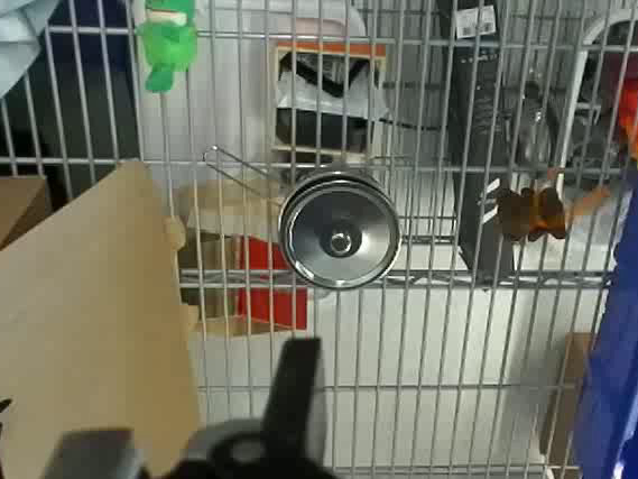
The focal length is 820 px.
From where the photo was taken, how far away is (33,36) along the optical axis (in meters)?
0.62

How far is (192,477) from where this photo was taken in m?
0.12

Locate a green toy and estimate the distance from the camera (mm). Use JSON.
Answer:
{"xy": [168, 37], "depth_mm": 604}

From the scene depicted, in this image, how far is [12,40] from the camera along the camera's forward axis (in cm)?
61.2

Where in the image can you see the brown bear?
[533, 210]

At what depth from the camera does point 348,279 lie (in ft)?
2.29

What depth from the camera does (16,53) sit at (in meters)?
0.62
